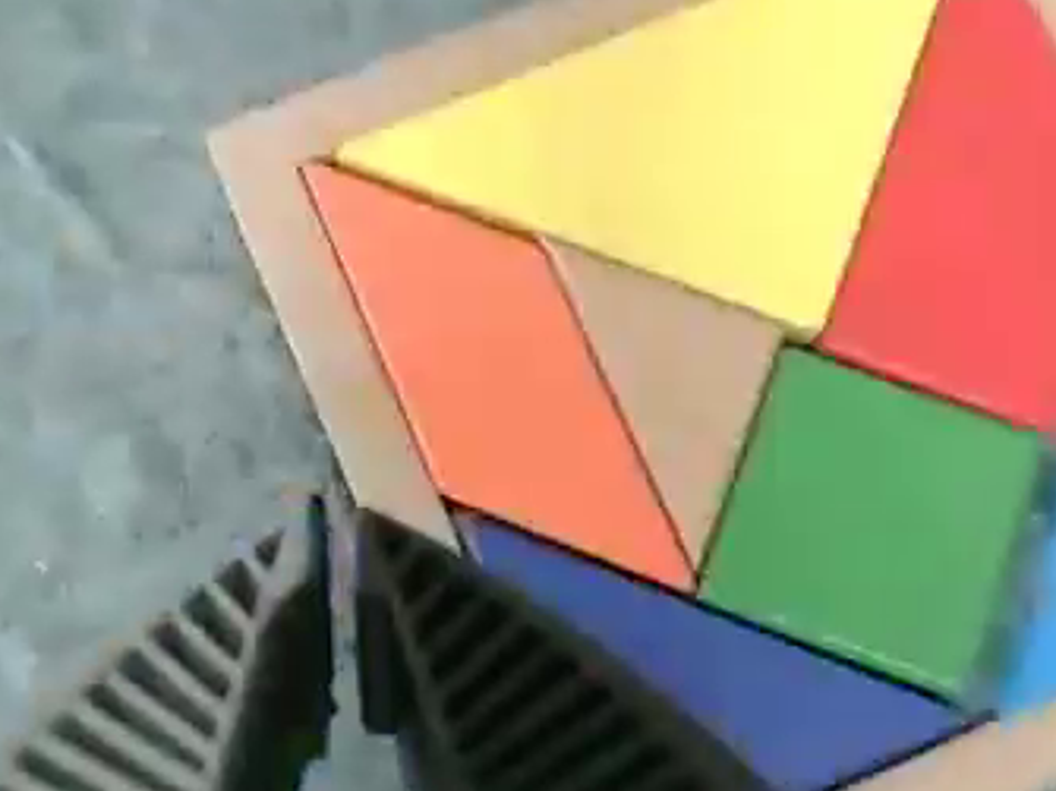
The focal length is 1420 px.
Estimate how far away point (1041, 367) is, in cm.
18.3
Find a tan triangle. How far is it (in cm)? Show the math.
Location: (682, 357)
Edge pixels: (618, 406), (779, 333)
Apparent size = sqrt((779 - 618)**2 + (406 - 333)**2) = 177 px
Physical size ~ 2.3 cm
Depth = focal length * physical size / apparent size = 1420 * 2.3 / 177 = 18.5 cm
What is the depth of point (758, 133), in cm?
19.1
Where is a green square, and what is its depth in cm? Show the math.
Location: (877, 499)
Edge pixels: (739, 473), (1005, 570)
Apparent size = sqrt((1005 - 739)**2 + (570 - 473)**2) = 283 px
Physical size ~ 3.4 cm
Depth = focal length * physical size / apparent size = 1420 * 3.4 / 283 = 17.1 cm
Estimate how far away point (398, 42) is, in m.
0.205
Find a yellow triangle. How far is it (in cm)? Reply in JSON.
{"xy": [704, 146], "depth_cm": 19.1}
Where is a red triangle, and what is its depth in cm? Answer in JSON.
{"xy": [1019, 285], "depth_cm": 18.6}
